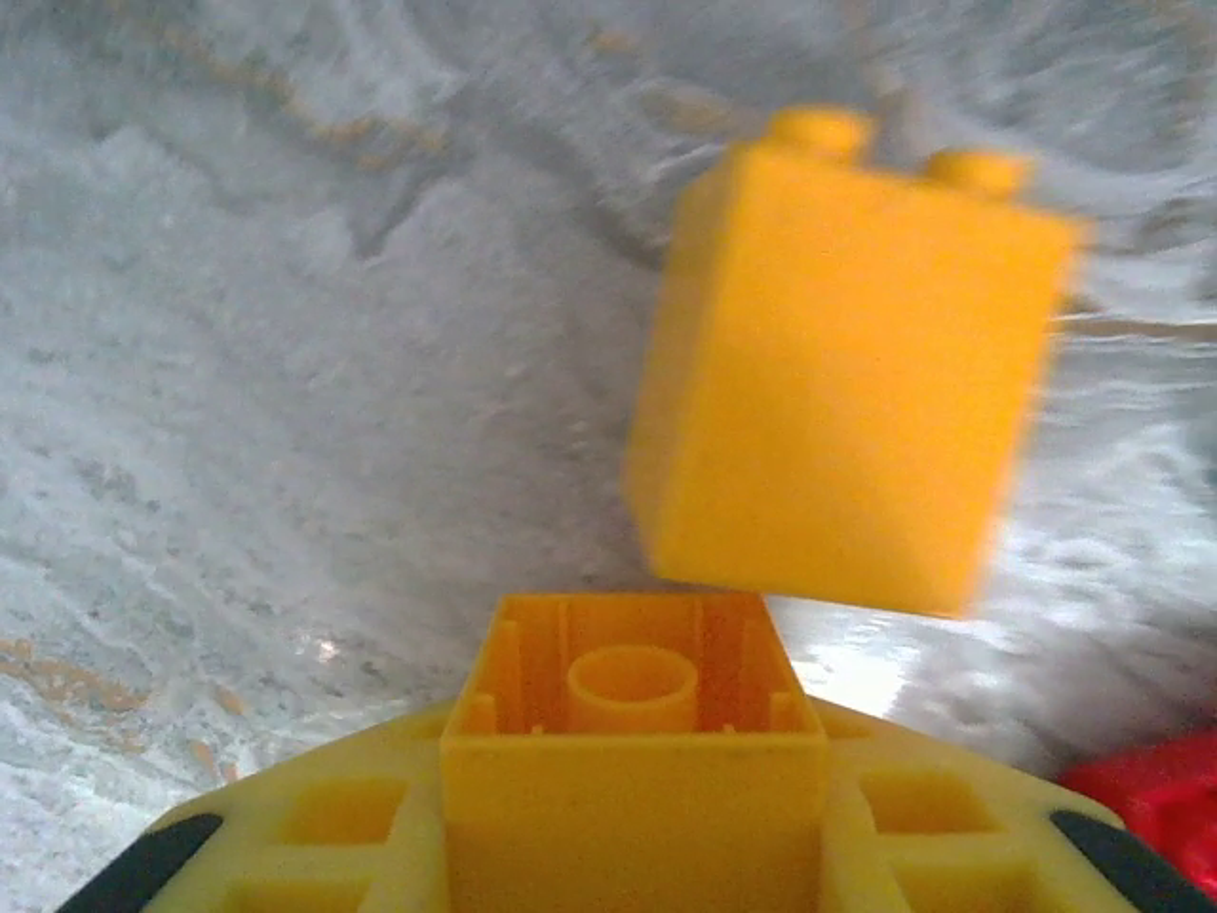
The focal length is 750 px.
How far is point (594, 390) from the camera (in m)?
0.095
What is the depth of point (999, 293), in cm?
6.6
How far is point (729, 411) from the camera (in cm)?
6.7
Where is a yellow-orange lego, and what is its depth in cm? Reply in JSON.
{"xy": [856, 314], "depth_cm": 6.5}
